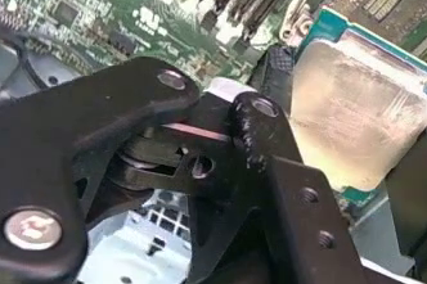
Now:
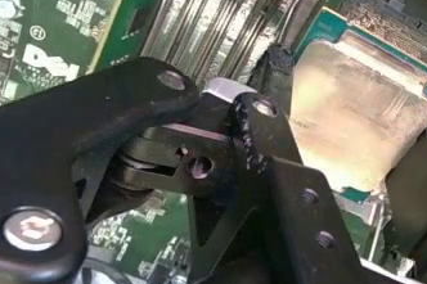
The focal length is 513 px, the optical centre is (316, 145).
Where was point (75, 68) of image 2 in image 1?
out of view
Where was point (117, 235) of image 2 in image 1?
hidden
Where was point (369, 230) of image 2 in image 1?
hidden
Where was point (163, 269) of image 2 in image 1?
hidden
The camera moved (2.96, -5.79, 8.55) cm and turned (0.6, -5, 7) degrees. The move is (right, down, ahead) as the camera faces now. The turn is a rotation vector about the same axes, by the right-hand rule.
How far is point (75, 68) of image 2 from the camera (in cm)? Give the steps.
Same point in image 1: out of view, so can't triangulate
Depth by eye ≈ 18.2 cm
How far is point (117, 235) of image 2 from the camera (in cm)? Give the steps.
Same point in image 1: hidden, so can't triangulate
Depth by eye ≈ 22.8 cm
